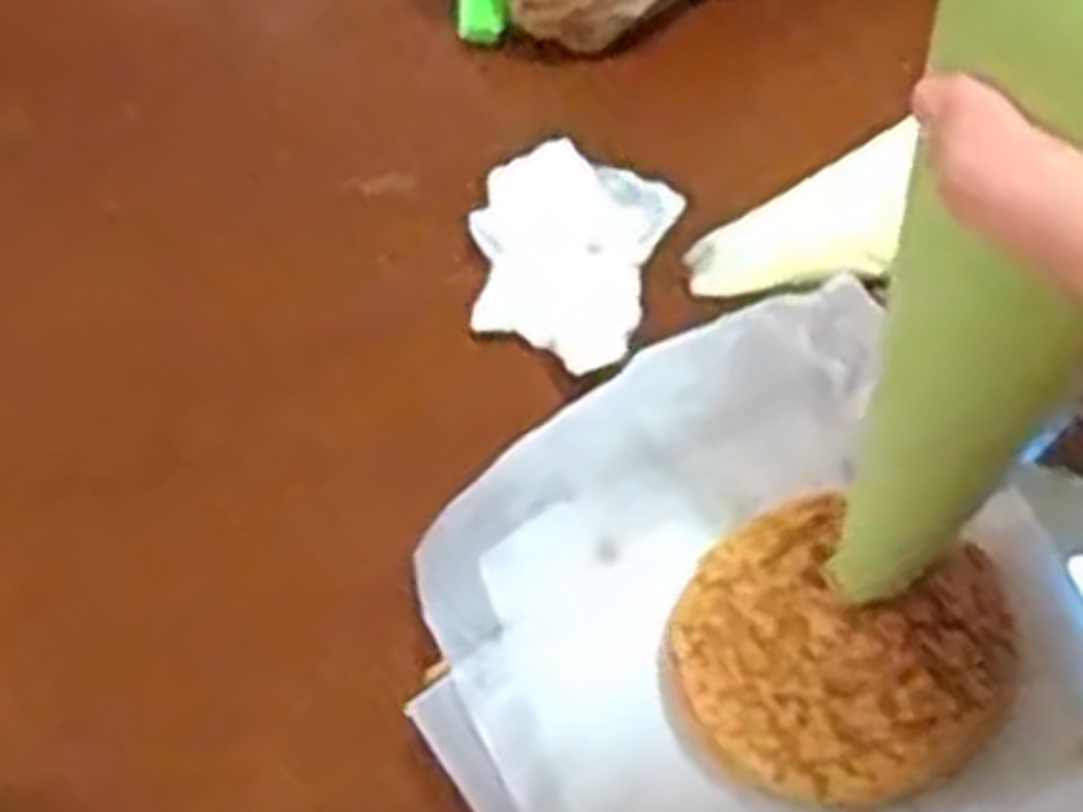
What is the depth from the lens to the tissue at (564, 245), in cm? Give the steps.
Edge pixels: (569, 140), (483, 337)
Actual size parallel to the image plane ≈ 7.0 cm
Size in pixels = √((569 - 483)² + (337 - 140)²) = 215 px
Focal length ≈ 1670 px
Depth = focal length × actual size / size in pixels = 1670 × 7.0 / 215 = 54.4 cm
